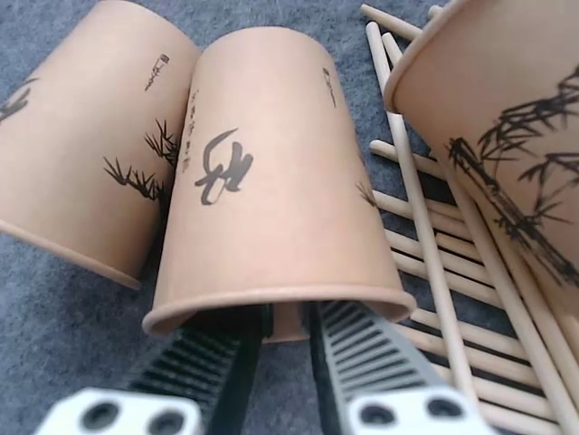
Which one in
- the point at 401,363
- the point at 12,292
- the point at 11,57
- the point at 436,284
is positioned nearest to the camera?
the point at 401,363

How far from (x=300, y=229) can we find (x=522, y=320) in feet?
0.285

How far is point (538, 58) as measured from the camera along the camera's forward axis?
8.8cm

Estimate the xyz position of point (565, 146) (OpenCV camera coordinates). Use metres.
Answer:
(0.060, -0.015, 0.089)

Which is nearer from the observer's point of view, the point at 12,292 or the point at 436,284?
the point at 436,284

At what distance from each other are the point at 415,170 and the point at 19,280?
0.573 ft

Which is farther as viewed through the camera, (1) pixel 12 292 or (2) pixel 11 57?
(2) pixel 11 57

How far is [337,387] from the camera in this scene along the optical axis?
8.1cm

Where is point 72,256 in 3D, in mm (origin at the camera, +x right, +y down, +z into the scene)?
(-60, 11, 112)

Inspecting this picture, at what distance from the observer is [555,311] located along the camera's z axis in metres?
0.129

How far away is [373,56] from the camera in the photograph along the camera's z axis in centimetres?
17.1

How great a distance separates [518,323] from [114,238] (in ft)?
0.423

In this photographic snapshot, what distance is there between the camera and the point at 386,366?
0.275ft

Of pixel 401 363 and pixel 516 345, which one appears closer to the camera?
pixel 401 363

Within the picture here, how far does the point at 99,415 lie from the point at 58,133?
81 mm

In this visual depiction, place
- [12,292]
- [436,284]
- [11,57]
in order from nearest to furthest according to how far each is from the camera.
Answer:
[436,284] < [12,292] < [11,57]

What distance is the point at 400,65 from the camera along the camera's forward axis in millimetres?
109

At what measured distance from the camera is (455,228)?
146mm

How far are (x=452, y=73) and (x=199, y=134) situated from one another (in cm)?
6.7

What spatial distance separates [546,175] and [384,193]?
0.213 ft

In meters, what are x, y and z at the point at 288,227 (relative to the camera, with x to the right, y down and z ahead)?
(-0.001, 0.002, 0.091)

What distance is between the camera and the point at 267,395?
0.145 m

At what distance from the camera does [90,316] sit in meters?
0.167
